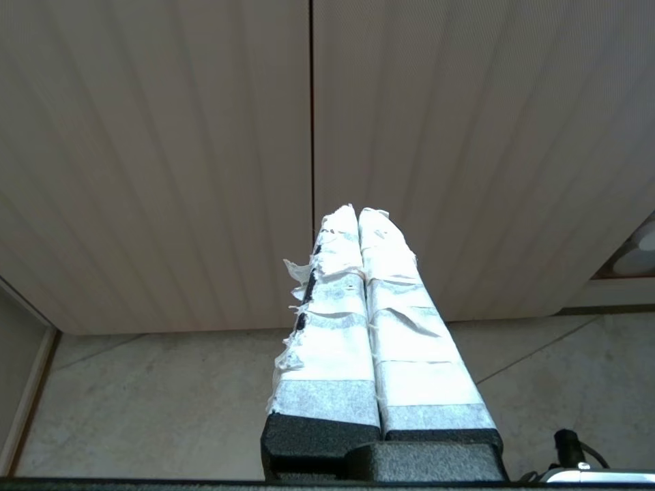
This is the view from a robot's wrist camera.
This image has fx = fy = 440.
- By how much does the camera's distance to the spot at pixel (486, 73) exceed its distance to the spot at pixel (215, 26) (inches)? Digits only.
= 1.9
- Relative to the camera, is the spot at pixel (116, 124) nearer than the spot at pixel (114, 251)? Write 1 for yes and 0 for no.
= 1
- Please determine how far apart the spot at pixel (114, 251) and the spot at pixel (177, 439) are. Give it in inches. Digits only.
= 12.8
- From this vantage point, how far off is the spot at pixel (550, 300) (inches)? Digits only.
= 28.0
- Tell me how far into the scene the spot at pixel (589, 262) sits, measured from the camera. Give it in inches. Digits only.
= 24.4
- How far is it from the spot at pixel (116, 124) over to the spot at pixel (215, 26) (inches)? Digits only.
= 5.2
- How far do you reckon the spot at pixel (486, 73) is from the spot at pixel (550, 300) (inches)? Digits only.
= 18.6
